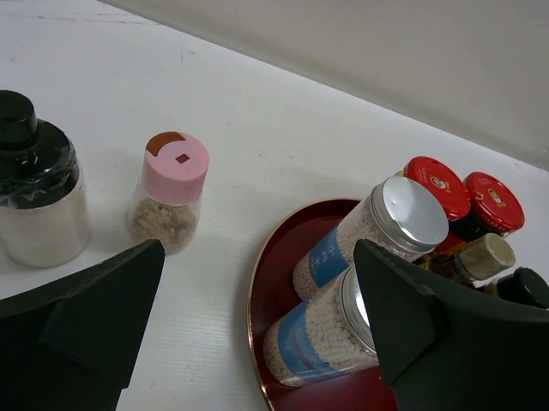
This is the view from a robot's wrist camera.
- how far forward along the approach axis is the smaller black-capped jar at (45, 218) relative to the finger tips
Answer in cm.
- About 5.2cm.
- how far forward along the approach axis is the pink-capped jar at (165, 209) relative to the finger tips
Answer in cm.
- About 8.2cm.
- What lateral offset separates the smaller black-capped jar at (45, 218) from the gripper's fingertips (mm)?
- Just about 142mm to the left.
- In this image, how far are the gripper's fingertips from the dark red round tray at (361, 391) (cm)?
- approx 23.5cm
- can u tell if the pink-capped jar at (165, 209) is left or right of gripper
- My answer: left.
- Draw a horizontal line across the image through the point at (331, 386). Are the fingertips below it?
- No.
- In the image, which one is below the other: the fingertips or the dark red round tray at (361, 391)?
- The dark red round tray at (361, 391) appears below the fingertips in the image.
